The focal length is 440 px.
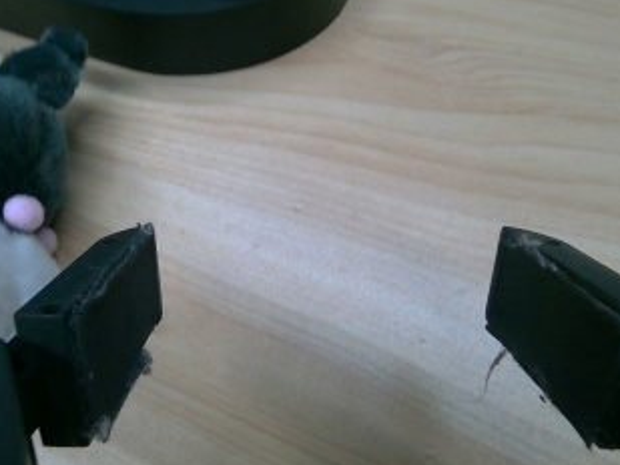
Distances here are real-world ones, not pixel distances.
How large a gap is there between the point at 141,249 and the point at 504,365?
0.107m

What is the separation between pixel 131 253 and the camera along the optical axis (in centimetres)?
8.1

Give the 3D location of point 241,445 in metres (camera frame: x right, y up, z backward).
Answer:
(-0.019, -0.058, -0.118)

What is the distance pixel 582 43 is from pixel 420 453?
0.619 ft

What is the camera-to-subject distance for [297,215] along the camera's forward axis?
15.4 cm

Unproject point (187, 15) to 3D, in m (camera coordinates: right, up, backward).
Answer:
(-0.047, 0.083, -0.163)

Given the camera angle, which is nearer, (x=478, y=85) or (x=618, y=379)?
(x=618, y=379)

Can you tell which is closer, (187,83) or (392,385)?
(392,385)

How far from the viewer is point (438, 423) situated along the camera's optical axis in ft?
0.400

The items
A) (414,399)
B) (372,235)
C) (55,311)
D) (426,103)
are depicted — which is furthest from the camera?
(426,103)

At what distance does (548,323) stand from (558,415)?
0.064 metres

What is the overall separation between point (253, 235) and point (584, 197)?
11.8cm

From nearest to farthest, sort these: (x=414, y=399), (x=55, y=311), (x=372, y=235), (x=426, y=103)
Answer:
1. (x=55, y=311)
2. (x=414, y=399)
3. (x=372, y=235)
4. (x=426, y=103)

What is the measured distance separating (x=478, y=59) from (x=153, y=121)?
14.2 cm

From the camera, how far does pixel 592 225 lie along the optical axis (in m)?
0.154

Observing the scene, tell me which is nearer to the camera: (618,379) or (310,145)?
(618,379)

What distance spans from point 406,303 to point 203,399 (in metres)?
0.068

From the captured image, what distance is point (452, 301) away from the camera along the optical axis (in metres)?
0.139

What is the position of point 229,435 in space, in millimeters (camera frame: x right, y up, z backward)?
(-22, -56, -119)

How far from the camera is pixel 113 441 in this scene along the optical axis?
11.7cm

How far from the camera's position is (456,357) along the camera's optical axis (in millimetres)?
131

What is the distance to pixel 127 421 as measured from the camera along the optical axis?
12.0cm

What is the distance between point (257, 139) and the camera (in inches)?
6.73
